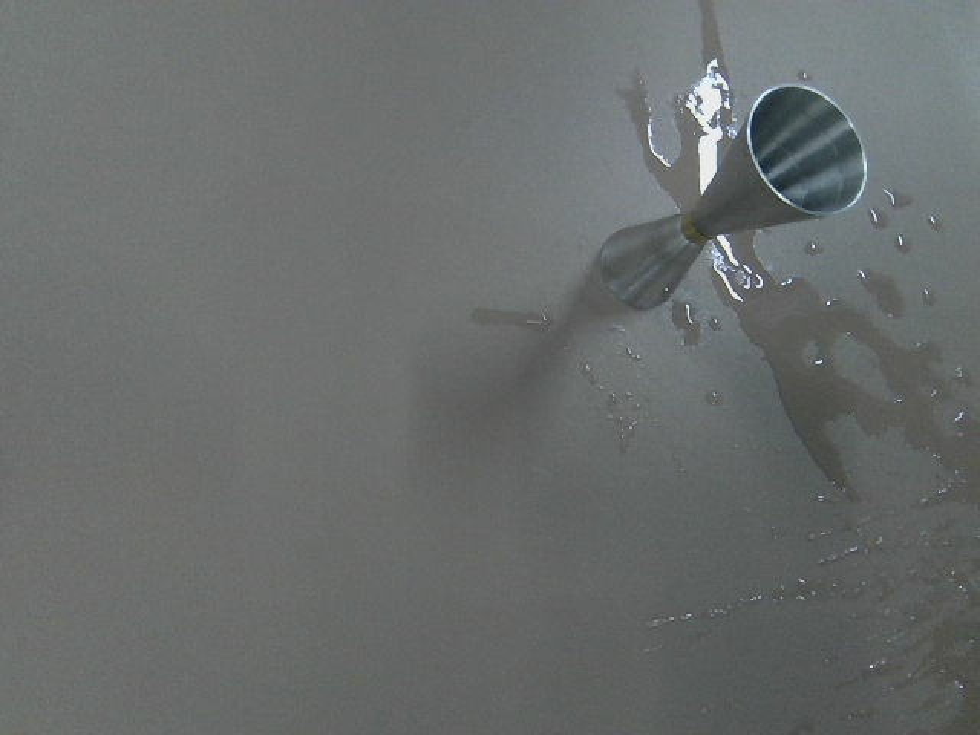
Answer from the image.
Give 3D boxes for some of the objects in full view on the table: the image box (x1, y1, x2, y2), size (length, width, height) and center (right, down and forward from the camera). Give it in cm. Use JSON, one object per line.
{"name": "silver metal jigger", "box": [599, 86, 867, 309], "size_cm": [4.7, 4.5, 11.5], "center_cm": [8.9, -6.0, 29.0]}

